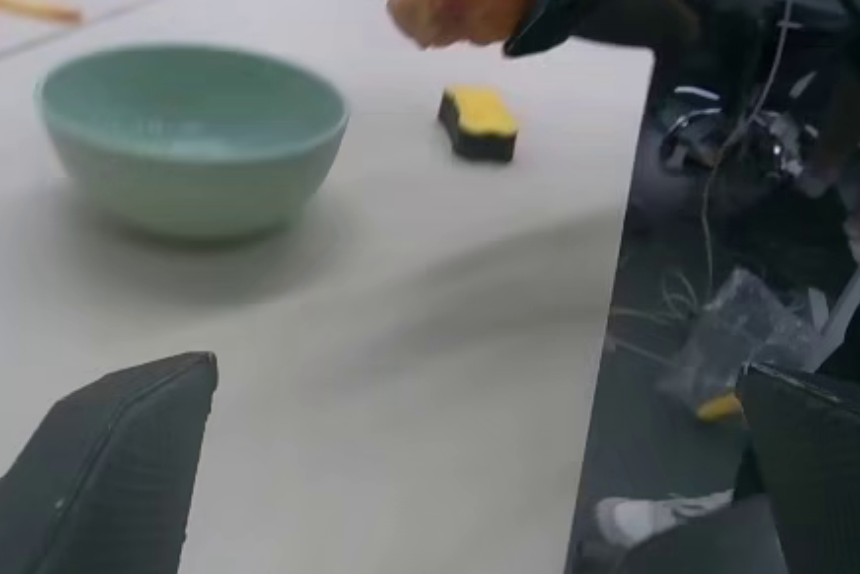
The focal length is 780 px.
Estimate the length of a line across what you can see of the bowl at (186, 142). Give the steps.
Real size ≈ 11.0 cm
Opposite edges: (50, 142), (340, 142)
Apparent size = 340 - 50 = 290 px
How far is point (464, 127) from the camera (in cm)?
44.0
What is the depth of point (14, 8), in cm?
53.2
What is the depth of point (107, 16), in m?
0.560
